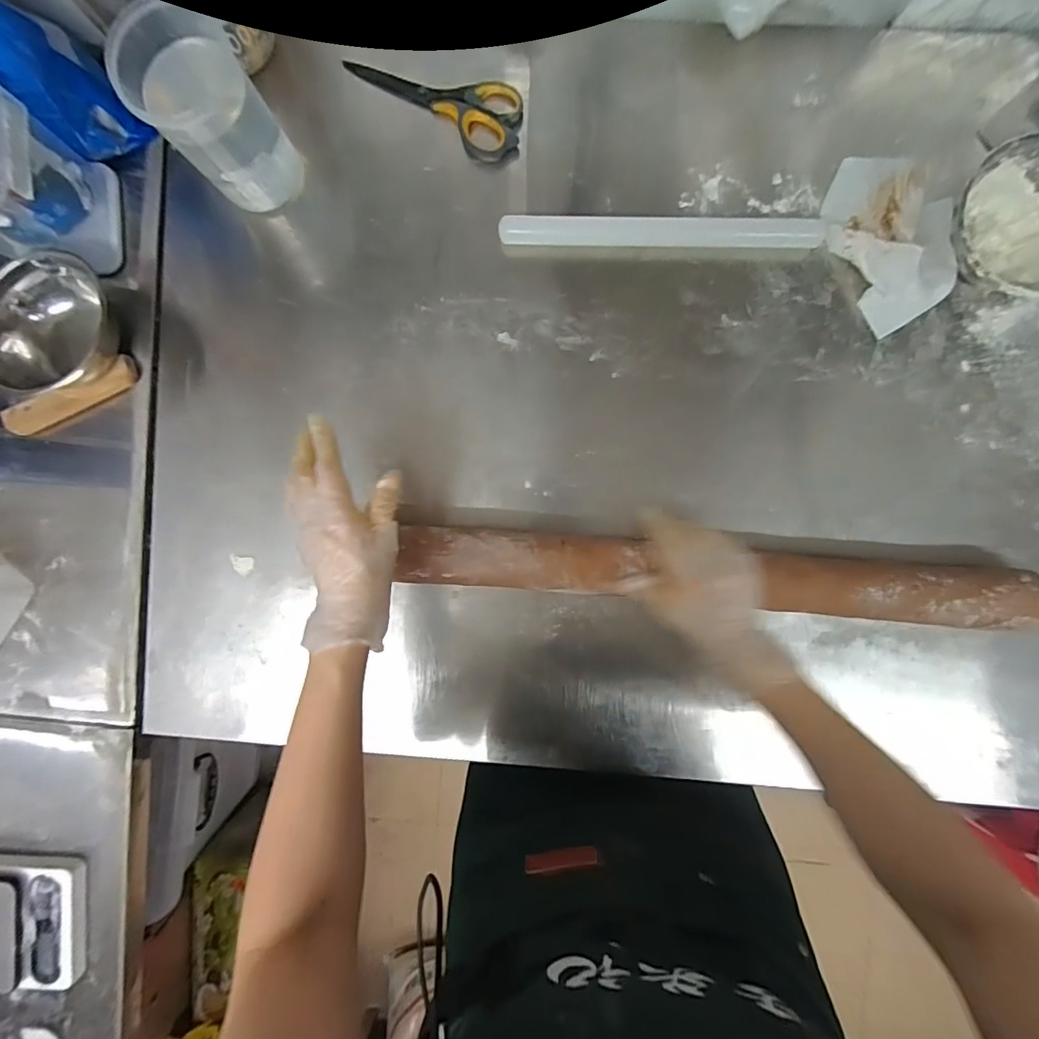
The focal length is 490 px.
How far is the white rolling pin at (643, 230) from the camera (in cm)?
49.3
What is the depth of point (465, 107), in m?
0.496
